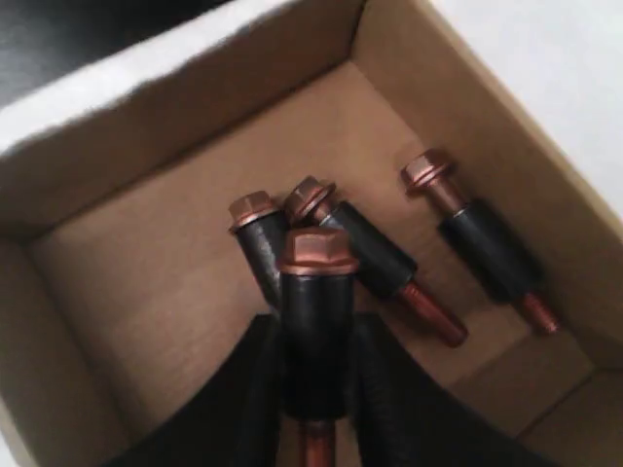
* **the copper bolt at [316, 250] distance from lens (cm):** 10.8
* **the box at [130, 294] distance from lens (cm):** 17.4
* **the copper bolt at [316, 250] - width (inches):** 0.6
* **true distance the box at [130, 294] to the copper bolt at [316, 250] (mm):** 96
